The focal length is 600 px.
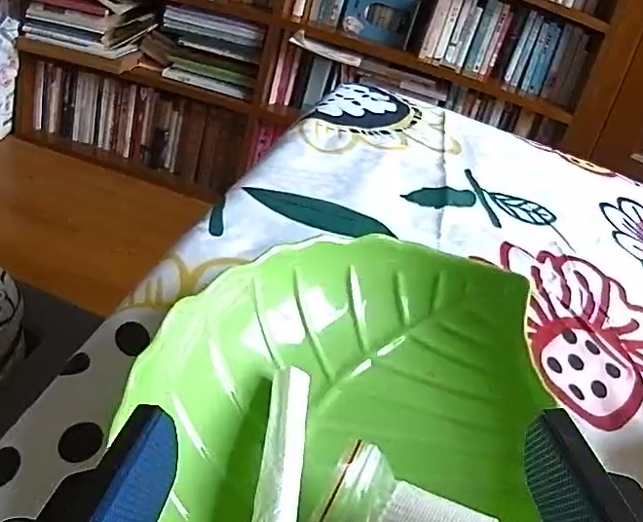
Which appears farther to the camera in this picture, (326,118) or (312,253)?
(326,118)

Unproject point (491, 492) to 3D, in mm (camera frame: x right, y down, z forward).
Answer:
(68, 95, 225)

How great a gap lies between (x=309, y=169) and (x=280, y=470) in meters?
0.262

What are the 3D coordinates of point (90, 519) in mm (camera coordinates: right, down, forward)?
(-35, 39, 80)

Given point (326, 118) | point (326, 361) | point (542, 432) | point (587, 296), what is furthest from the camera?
point (326, 118)

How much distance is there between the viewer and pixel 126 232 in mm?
1528

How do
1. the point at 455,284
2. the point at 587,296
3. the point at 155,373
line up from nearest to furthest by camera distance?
the point at 155,373
the point at 455,284
the point at 587,296

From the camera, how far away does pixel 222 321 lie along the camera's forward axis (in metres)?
0.231

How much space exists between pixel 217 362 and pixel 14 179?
1.636m

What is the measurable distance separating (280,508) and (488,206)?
31.6cm

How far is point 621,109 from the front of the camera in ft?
5.037

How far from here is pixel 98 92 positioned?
1.678 metres

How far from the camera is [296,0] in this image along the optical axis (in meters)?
1.444

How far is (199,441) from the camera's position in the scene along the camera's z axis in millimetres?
206

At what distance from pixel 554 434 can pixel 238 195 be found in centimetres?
29.7

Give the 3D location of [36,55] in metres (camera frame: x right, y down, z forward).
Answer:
(-0.881, -0.624, 1.619)

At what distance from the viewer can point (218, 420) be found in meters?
0.218

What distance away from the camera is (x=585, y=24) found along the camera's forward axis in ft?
4.278

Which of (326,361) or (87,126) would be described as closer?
(326,361)

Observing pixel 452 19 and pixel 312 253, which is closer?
pixel 312 253

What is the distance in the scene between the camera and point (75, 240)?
1.449m

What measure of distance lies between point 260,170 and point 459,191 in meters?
0.152

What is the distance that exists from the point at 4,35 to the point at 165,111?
0.571 meters
